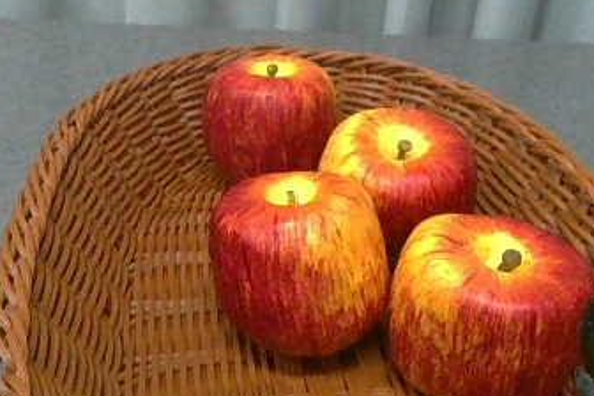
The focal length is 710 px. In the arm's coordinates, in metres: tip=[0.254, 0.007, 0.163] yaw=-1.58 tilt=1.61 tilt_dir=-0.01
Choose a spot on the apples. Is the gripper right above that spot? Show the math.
Apples: pixel (296, 258)
Where the gripper would land: below the picture
Error right in the picture ≈ 0.024 m
Error up in the picture ≈ 0.123 m
Picture right, in the arm's axes = (cos(yaw), sin(yaw)) = (cos(-1.58), sin(-1.58)) = (-0.009, -1.000)
Picture up, in the arm's axes = (-sin(yaw), cos(yaw)) = (1.000, -0.009)
Move = error right × picture right + error up × picture up = 0.024 × (-0.009, -1.000) + 0.123 × (1.000, -0.009) = (0.123, -0.025) m
Target = tip + move = (0.254, 0.007) + (0.123, -0.025) = (0.377, -0.018) m
Distance to move = √(0.123² + (-0.025)²) = 0.126 m
Lined up (within 0.02 m)? 0.126 ≥ 0.02, so no
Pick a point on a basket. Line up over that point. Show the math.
Basket: pixel (23, 258)
Where the gripper would land: below the picture
Error right in the picture ≈ -0.071 m
Error up in the picture ≈ 0.119 m
Picture right, in the arm's axes = (cos(yaw), sin(yaw)) = (cos(-1.58), sin(-1.58)) = (-0.009, -1.000)
Picture up, in the arm's axes = (-sin(yaw), cos(yaw)) = (1.000, -0.009)
Move = error right × picture right + error up × picture up = -0.071 × (-0.009, -1.000) + 0.119 × (1.000, -0.009) = (0.120, 0.070) m
Target = tip + move = (0.254, 0.007) + (0.120, 0.070) = (0.374, 0.077) m
Distance to move = √(0.120² + 0.070²) = 0.139 m
Lined up already (within 0.02 m)? 0.139 ≥ 0.02, so no
